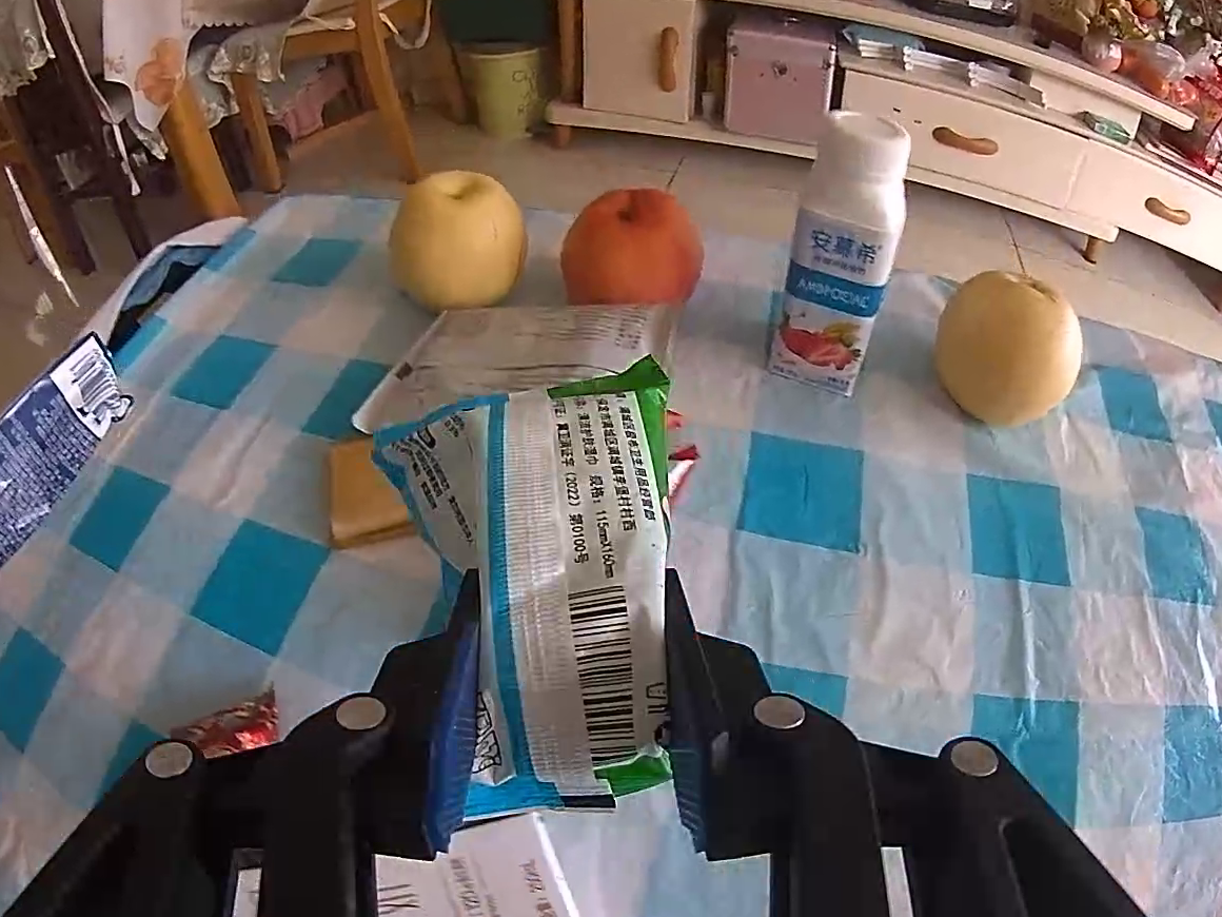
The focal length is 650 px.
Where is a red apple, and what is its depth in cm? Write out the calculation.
Position in the image: (630, 250)
Endpoints: (562, 247), (701, 244)
Size in the image = sqrt((701 - 562)**2 + (247 - 244)**2) = 139 px
Real size ~ 7.2 cm
Distance = focal length * real size / size in the image = 650 * 7.2 / 139 = 33.7 cm
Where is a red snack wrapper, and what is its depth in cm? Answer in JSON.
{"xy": [244, 725], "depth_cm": 20.1}
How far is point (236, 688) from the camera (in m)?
0.226
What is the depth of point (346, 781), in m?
0.062
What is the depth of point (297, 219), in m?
0.467
